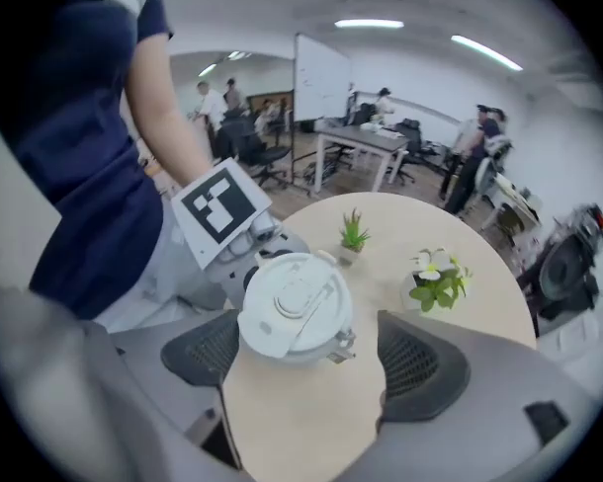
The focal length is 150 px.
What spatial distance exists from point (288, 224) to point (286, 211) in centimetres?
124.1

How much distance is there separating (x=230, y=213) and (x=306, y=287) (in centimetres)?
9.5

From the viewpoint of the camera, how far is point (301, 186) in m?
1.94

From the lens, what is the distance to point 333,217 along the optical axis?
444 millimetres

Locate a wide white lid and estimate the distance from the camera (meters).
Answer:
(295, 306), 0.108 meters

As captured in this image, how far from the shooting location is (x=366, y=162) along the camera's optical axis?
2.53 meters

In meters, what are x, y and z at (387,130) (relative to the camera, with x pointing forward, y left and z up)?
(1.345, -1.004, 1.288)

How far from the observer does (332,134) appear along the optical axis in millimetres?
1214

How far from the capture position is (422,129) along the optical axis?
2292mm

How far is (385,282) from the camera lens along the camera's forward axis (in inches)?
11.87

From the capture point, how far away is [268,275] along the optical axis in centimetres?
12.1

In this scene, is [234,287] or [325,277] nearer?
[325,277]

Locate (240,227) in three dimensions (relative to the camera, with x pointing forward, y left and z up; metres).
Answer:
(0.137, 0.058, 0.013)

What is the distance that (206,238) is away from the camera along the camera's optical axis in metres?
0.12

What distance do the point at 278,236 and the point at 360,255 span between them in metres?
0.25

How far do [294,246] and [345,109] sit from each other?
257.8 centimetres

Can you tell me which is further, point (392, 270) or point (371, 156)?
point (371, 156)

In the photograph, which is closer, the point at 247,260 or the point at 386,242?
the point at 247,260
